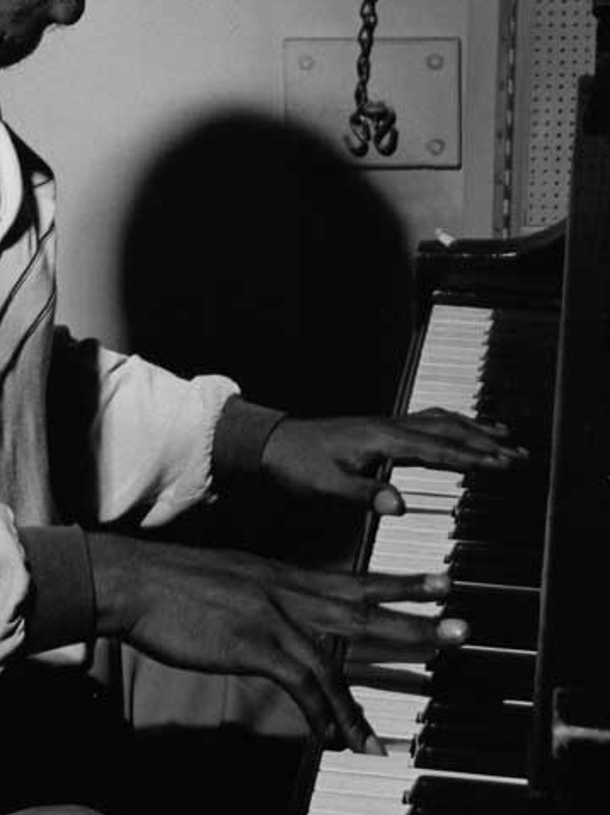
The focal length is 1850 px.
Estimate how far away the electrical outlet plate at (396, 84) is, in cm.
299.0
